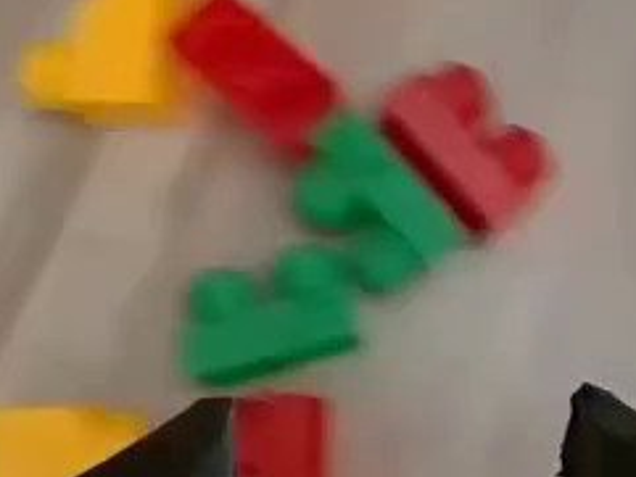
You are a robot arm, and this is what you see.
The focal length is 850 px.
Question: If the yellow block located at x=101, y=75 were shoved sideways into the red block located at x=238, y=54, which side of the yellow block located at x=101, y=75 would take the hit, left or right, as the camera sees it?
(a) right (b) left
Answer: a

Question: To move the yellow block located at x=101, y=75 away from the middle of the image, do I slide it right or left?
(a) left (b) right
Answer: a

